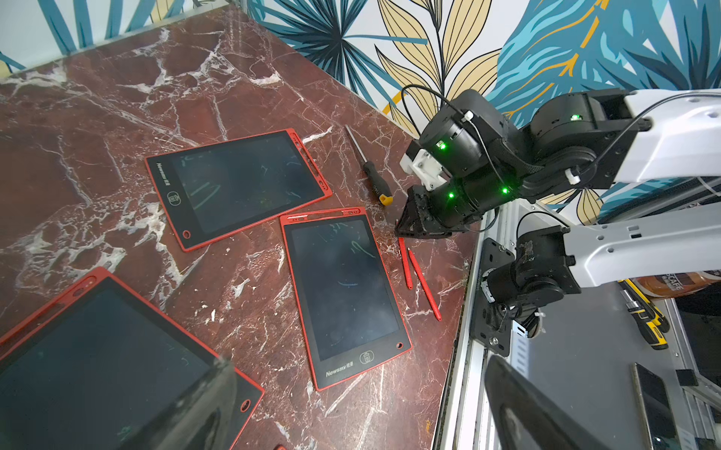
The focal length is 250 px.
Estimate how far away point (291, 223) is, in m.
0.379
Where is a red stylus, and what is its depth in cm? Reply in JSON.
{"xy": [414, 261], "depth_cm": 42.9}
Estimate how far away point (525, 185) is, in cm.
25.3
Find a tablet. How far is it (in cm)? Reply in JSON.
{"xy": [229, 185], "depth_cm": 36.9}
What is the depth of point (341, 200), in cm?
43.4
